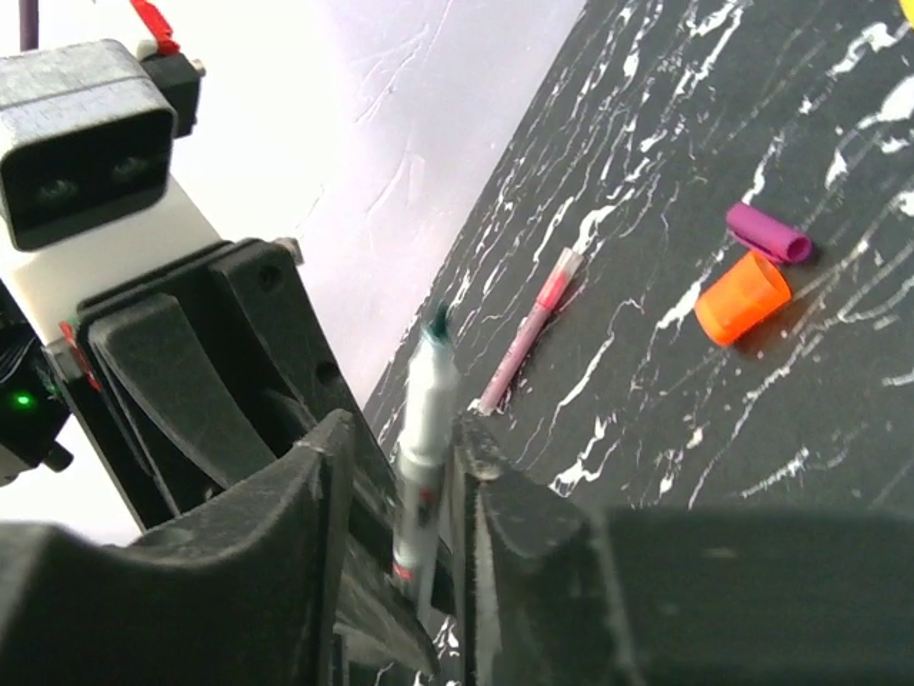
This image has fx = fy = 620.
Moving straight along its axis, the tool tip reaches the level of the purple cap @ (x=756, y=227) after 11.1 cm.
To be level with the orange cap @ (x=751, y=292), the gripper must still advance 8.1 cm.
The off-center distance of the orange cap @ (x=751, y=292) from the gripper centerline is 12.9 cm right.
Measured against the claw, the purple cap @ (x=756, y=227) lies right.
